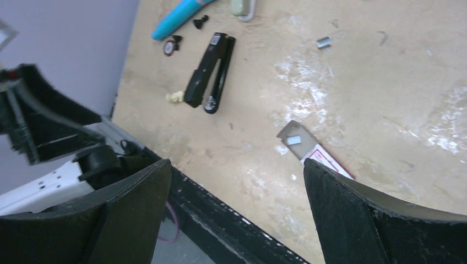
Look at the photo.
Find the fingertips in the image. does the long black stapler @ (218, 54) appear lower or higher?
The long black stapler @ (218, 54) is higher in the image.
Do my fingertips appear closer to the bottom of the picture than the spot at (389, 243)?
No.
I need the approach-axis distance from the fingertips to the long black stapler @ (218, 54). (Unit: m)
The along-axis distance from the fingertips to the long black stapler @ (218, 54) works out to 0.324 m.
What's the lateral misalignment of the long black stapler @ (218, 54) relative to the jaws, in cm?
Compared with the fingertips, the long black stapler @ (218, 54) sits off to the side by 3.3 cm left.
